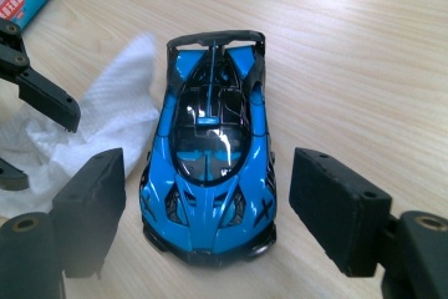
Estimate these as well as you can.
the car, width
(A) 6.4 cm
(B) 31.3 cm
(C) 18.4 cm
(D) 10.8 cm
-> A
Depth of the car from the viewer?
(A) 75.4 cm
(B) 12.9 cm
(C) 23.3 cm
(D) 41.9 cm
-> B
